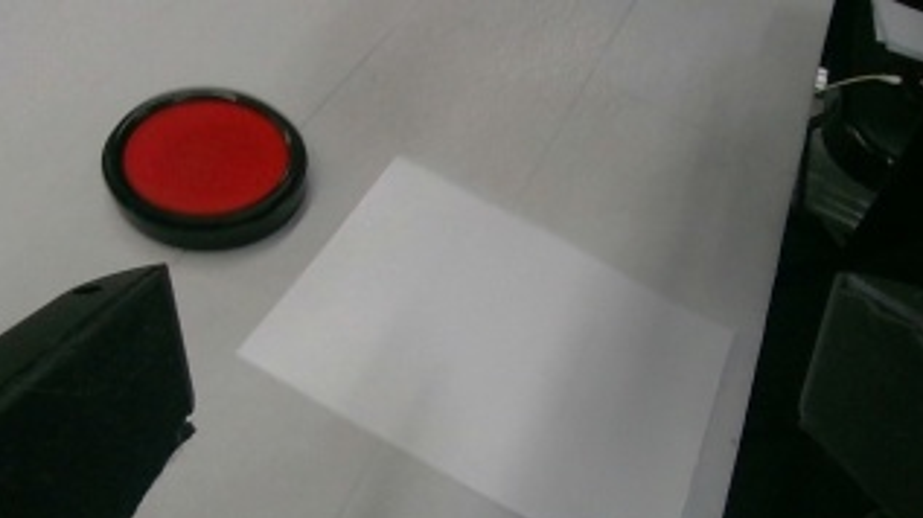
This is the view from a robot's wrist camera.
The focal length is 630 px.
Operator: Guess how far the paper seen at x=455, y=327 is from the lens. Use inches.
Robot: 8.7 in.
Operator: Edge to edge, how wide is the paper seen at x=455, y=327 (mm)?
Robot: 147 mm.
